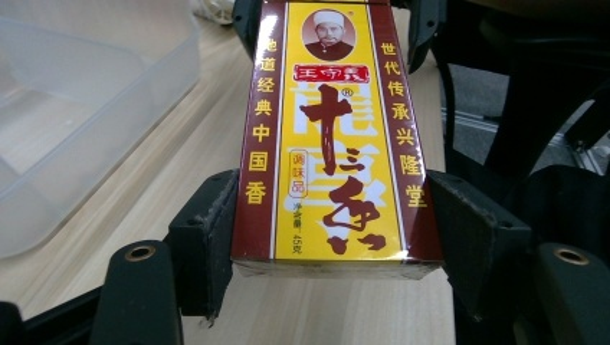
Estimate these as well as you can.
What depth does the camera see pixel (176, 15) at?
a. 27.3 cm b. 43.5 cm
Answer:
a
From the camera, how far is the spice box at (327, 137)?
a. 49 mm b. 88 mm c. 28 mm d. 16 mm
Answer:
b
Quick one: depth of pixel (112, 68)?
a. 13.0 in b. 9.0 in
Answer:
b
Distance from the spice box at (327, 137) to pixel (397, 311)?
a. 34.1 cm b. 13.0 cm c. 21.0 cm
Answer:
b
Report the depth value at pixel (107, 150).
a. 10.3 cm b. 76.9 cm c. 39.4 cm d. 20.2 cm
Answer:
d
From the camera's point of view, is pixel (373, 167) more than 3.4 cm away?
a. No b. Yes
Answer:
b
